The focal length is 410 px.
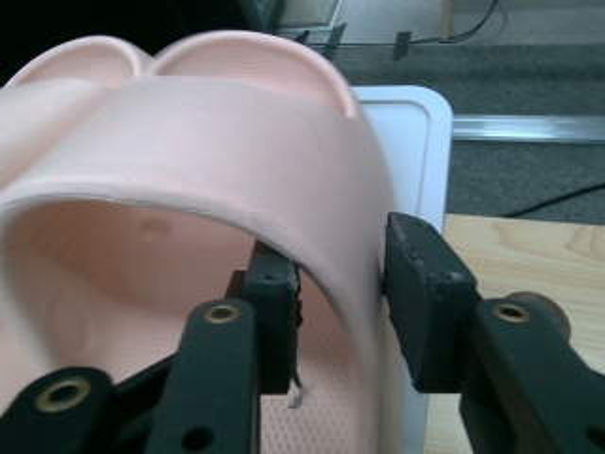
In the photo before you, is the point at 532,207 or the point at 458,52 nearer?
the point at 532,207

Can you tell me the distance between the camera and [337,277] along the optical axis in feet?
0.283

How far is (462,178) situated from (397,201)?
1014 mm

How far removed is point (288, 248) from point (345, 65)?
58.48 inches

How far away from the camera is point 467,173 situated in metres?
1.099

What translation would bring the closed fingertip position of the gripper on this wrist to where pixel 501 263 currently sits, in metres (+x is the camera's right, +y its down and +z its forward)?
(0.141, 0.022, 0.198)

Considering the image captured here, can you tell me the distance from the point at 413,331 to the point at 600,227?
0.300 m

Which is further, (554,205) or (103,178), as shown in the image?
(554,205)

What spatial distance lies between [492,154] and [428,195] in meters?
1.070

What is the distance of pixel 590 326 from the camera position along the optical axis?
273 mm

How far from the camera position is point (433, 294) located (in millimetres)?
73

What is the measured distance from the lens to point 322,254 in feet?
0.281

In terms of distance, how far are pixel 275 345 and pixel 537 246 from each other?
0.972ft

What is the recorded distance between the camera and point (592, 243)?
0.299m

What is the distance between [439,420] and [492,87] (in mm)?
1191

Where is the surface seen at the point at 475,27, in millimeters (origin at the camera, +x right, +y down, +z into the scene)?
(580, -669, 1358)

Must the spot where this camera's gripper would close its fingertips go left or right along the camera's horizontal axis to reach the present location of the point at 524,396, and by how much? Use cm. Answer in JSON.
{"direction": "right", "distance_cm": 1.8}

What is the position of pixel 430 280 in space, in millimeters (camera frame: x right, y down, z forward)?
(23, 10, 74)

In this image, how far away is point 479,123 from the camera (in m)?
1.161

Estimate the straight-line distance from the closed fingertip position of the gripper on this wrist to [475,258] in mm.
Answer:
241

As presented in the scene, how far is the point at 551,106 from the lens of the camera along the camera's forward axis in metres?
1.129

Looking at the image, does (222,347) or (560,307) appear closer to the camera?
(222,347)

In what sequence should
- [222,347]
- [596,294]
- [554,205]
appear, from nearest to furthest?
1. [222,347]
2. [596,294]
3. [554,205]

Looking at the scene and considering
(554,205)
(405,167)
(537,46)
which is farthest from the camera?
(537,46)

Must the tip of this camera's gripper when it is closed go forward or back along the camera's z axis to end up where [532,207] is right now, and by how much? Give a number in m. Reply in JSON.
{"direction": "forward", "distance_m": 0.892}

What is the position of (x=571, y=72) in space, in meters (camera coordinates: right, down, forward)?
(0.781, -0.447, 1.168)

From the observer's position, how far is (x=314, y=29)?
157.8 centimetres
